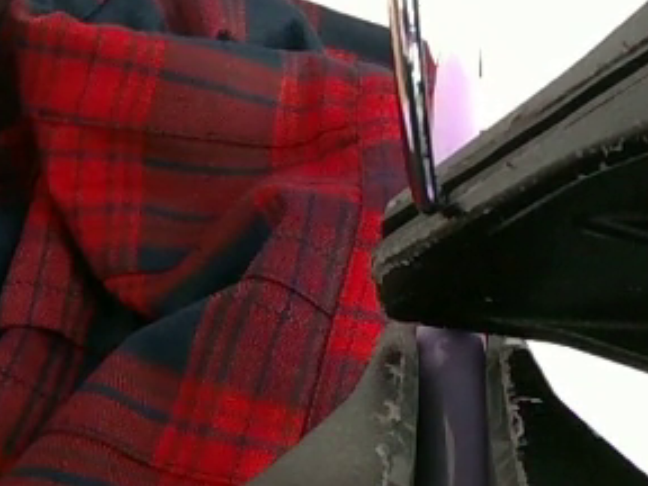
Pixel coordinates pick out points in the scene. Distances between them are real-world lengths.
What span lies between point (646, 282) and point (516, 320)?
1.9 cm

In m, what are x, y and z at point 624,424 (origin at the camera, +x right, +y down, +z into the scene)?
(0.133, 0.080, 0.374)

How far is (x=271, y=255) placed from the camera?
21.9 centimetres

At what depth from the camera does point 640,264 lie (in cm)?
10.6

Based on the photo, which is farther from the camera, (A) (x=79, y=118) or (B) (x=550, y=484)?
(A) (x=79, y=118)

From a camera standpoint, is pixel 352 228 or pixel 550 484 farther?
pixel 352 228

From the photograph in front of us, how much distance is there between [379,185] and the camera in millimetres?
261

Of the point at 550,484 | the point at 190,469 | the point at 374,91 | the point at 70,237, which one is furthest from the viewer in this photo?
the point at 374,91

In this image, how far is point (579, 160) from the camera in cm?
9.7

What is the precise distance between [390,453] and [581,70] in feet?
0.18

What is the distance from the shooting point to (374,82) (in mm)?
314

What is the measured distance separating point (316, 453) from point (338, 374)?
10.7cm

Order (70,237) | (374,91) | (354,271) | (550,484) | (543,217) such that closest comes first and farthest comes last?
(550,484)
(543,217)
(354,271)
(70,237)
(374,91)

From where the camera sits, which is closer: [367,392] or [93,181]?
[367,392]

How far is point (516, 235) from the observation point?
108mm

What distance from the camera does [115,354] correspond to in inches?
8.32

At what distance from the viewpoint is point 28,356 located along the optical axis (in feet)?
0.82

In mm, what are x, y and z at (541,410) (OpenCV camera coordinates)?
(26, 20, 102)

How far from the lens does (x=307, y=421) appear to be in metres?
0.20

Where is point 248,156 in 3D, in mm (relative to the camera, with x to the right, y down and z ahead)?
(-23, -27, 285)

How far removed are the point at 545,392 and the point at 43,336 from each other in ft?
0.59

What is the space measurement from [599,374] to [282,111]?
7.48 inches

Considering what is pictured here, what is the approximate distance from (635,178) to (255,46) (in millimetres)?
229
